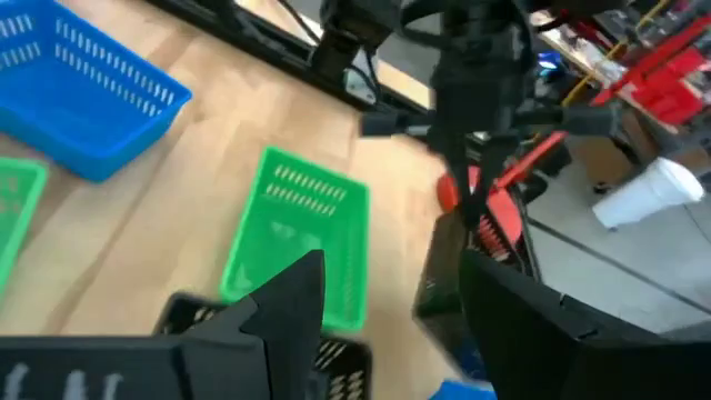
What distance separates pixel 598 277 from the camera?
7.313ft

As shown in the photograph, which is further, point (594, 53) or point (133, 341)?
point (594, 53)

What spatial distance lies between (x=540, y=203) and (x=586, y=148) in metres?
1.246

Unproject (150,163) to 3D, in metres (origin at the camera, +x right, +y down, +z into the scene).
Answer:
(-0.190, -0.034, 0.328)

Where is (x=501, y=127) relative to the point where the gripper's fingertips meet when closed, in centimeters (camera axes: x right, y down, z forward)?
(8.2, -6.6, 12.2)

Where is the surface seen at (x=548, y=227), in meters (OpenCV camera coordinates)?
(1.210, 0.164, 2.269)

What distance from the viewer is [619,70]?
229.1cm

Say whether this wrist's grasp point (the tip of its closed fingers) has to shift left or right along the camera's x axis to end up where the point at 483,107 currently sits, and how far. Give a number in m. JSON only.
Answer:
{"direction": "right", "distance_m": 0.069}

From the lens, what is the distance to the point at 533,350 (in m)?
0.068

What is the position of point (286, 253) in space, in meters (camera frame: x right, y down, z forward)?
(-0.068, 0.050, 0.344)

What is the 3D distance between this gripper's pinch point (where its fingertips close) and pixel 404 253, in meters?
0.318

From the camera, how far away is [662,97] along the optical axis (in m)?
2.179

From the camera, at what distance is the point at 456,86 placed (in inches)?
8.87

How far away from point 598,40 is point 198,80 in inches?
138.71

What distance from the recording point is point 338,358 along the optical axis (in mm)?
284

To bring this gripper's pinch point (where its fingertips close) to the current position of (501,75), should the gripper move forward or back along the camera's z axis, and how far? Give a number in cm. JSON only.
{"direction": "forward", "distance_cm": 10.8}

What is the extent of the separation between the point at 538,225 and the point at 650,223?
1.808 meters

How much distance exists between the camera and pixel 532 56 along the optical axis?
9.52 inches

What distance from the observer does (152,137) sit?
32.0cm

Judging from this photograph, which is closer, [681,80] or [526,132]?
[526,132]

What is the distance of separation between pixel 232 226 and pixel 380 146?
0.259m

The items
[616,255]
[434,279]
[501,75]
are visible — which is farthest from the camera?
[616,255]

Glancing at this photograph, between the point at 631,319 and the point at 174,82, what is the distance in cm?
269.6

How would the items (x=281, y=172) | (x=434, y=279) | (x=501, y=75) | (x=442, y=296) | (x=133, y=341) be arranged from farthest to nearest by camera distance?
(x=281, y=172), (x=434, y=279), (x=442, y=296), (x=501, y=75), (x=133, y=341)

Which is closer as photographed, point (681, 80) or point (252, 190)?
point (252, 190)

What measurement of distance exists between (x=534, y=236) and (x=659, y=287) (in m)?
1.297

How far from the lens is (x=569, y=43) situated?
2.164 meters
